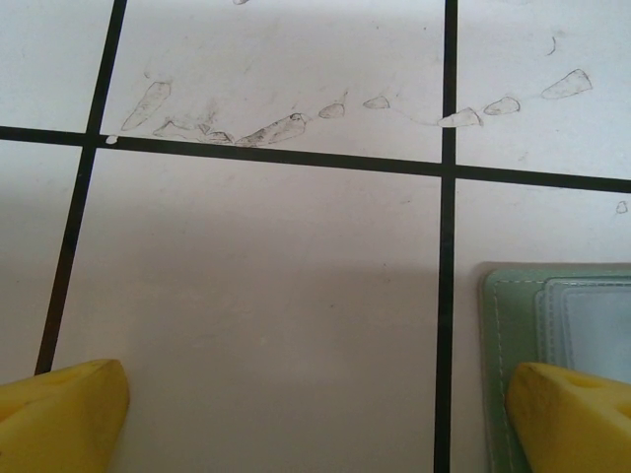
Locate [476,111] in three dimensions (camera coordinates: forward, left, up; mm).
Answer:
(111, -47, 36)

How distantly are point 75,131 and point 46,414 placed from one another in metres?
0.076

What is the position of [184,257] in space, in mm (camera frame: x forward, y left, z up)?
(102, 34, -5)

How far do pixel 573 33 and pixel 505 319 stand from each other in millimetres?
89

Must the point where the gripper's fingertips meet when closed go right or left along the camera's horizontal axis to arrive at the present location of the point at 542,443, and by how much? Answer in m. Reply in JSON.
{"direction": "right", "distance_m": 0.048}

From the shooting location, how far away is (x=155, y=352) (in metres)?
0.098

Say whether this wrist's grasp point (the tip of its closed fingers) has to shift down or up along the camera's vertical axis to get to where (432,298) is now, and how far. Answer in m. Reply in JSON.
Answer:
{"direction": "up", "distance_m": 0.019}

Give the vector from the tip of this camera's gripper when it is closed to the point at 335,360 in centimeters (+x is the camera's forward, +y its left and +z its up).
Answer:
(0.4, -0.4, 0.4)

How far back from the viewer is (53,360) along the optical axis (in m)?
0.097

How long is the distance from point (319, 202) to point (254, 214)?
0.018 m

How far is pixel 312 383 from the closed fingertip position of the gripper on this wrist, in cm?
0.4

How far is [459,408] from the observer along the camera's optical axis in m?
0.095

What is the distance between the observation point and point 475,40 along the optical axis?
115mm

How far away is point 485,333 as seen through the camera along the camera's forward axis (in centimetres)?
9.9

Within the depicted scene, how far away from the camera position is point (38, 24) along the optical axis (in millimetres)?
115

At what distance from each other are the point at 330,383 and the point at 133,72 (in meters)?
0.103

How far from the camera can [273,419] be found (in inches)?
3.73

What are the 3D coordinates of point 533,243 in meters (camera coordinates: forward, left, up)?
(0.104, -0.059, -0.001)

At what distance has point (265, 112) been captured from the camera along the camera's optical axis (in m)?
0.110

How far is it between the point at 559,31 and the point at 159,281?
136mm

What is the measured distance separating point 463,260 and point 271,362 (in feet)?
0.185

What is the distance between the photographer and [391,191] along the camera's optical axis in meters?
0.106
